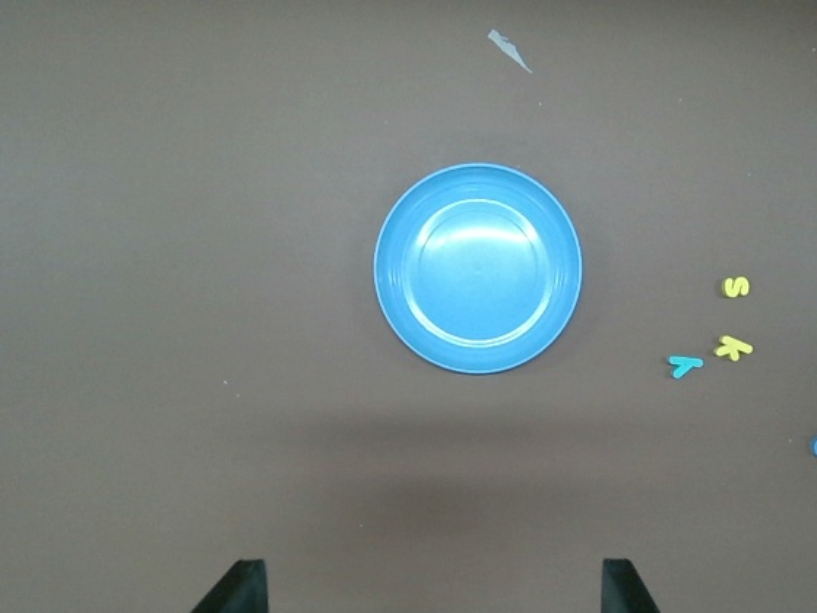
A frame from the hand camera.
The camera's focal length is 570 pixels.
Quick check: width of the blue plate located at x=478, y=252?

Around 0.196 metres across.

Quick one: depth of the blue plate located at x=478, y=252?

That's 0.552 metres.

